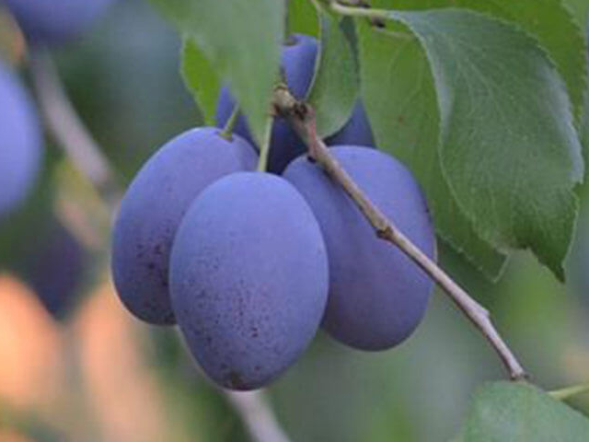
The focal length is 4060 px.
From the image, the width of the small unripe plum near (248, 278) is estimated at 3.1 cm.
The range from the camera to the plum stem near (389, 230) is 79.3 cm.
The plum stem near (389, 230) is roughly 0.4 cm across.
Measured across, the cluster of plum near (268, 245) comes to 6.4 cm.
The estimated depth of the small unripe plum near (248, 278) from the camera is 77.9 cm.
